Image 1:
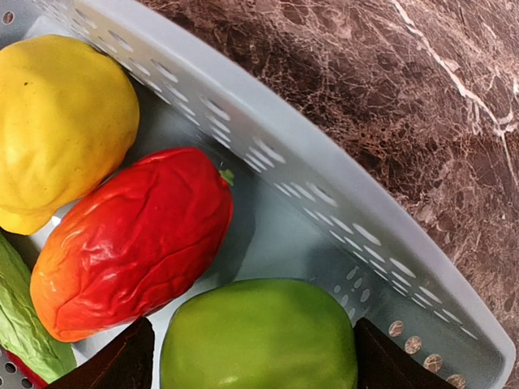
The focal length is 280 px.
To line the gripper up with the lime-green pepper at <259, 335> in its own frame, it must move 0.8 inches up.
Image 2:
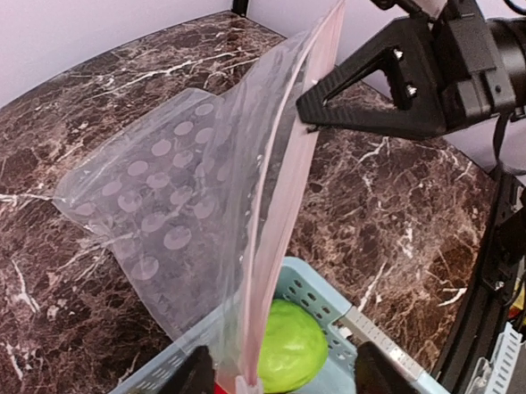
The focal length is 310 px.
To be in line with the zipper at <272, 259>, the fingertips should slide 0.2 inches left.
